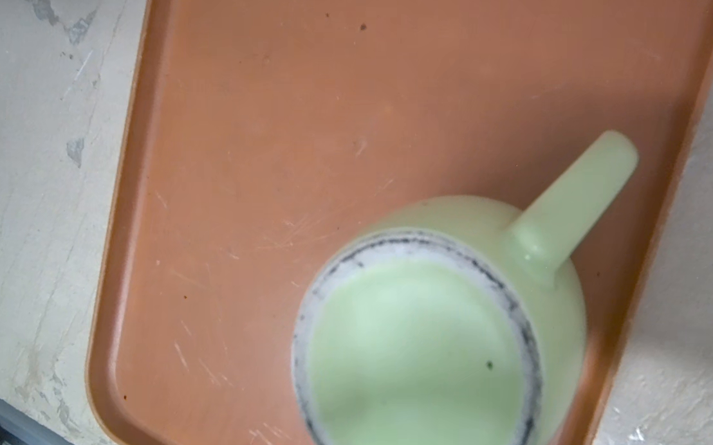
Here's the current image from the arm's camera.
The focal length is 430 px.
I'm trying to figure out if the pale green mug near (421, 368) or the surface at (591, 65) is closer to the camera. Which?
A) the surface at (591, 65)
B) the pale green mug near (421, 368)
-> B
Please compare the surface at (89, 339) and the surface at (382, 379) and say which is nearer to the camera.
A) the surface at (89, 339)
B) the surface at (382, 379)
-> B
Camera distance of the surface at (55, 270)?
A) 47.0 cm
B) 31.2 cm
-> B
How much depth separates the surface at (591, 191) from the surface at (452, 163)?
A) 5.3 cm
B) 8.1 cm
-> B
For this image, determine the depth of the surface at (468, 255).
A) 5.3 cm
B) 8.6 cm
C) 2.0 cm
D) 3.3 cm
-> B
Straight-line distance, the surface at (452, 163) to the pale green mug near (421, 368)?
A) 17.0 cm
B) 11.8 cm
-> B
